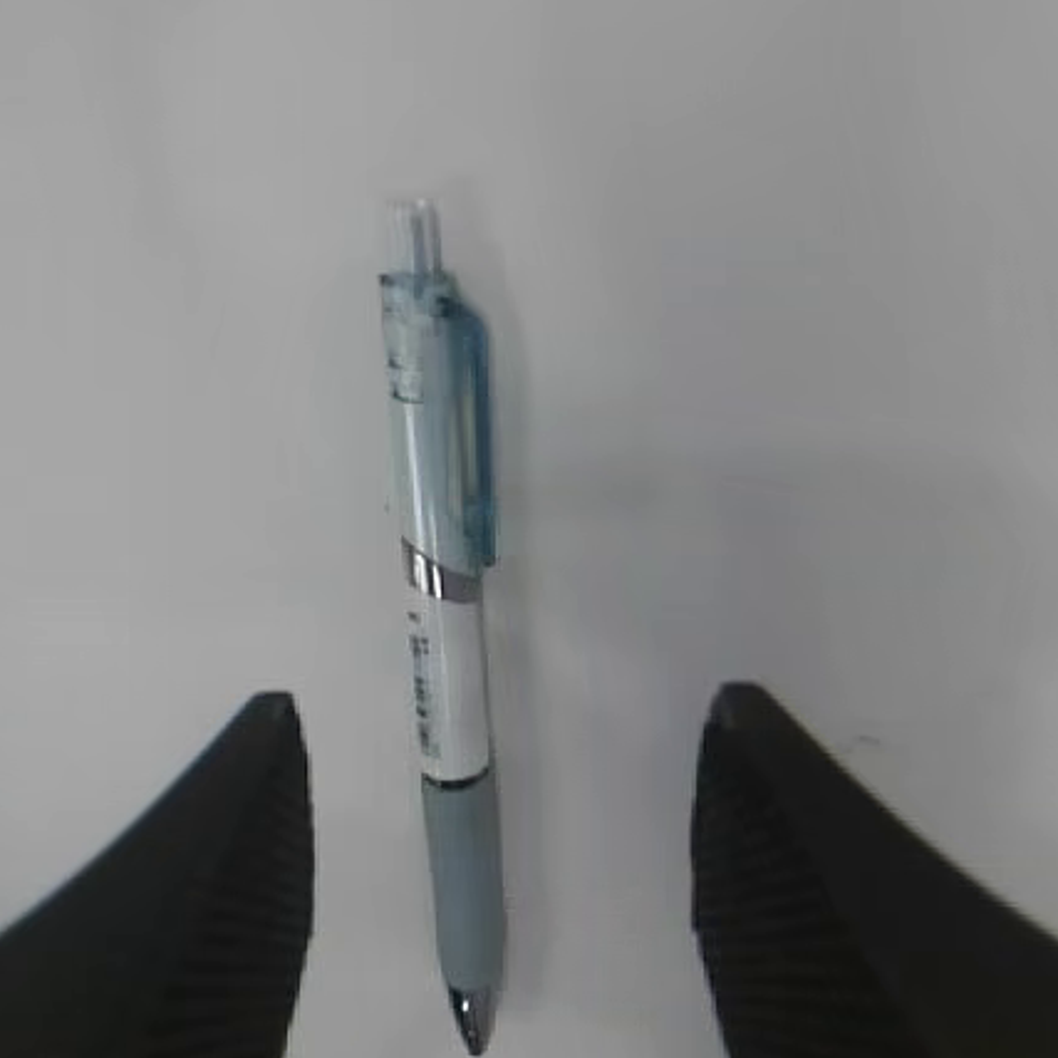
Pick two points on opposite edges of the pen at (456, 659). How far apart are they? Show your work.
Actual size: about 14.8 cm
Edge pixels: (425, 202), (483, 1048)
Size in pixels = sqrt((483 - 425)^2 + (1048 - 202)^2) = 848 px
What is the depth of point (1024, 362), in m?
0.18
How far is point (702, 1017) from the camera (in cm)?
21.7
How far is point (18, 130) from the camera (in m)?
0.20
